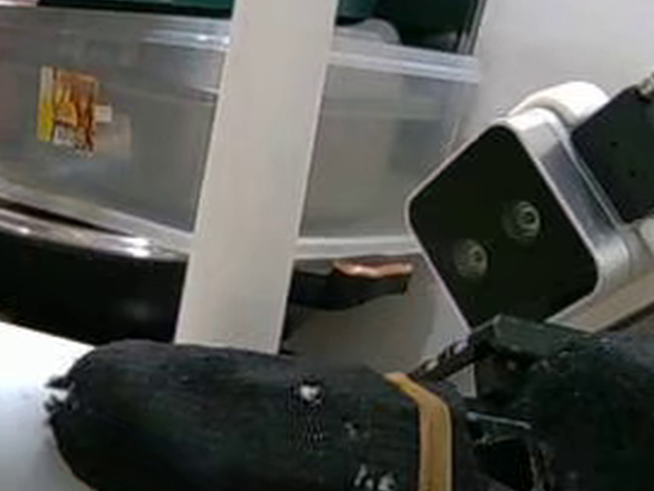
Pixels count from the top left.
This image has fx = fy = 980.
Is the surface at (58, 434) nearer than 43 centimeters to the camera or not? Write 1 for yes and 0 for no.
1

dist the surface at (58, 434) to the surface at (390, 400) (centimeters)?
6.8 centimeters

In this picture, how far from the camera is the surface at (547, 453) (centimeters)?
10.3 centimeters

